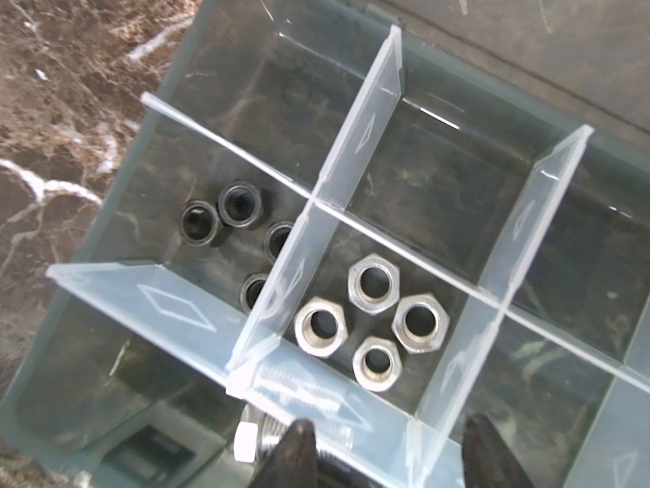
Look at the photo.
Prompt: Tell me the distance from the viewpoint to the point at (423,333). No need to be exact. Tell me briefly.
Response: The camera sees the point at (423,333) at a depth of 17 centimeters.

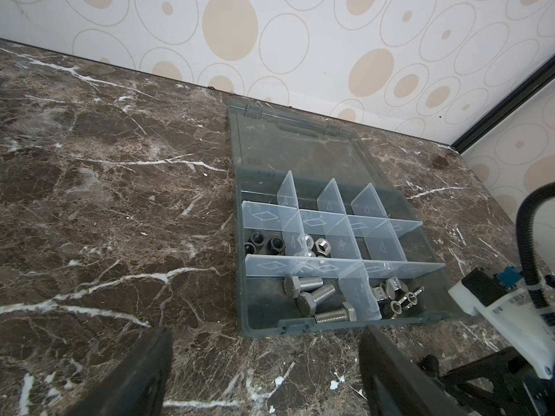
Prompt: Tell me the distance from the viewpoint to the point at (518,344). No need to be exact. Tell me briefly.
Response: The camera sees the point at (518,344) at a depth of 23 centimeters.

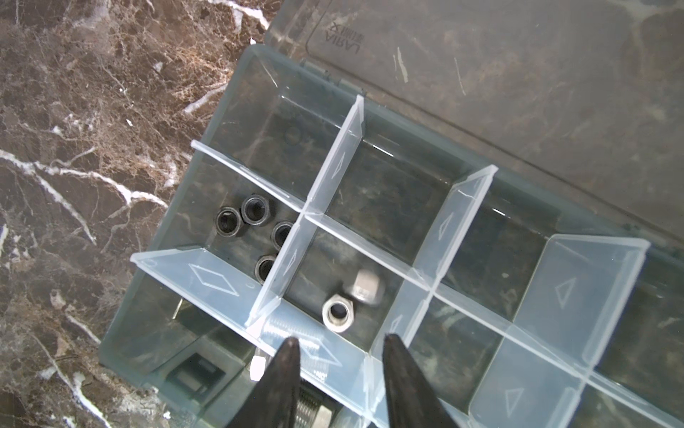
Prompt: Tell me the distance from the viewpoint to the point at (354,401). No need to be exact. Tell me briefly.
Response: The camera sees the point at (354,401) at a depth of 12 centimeters.

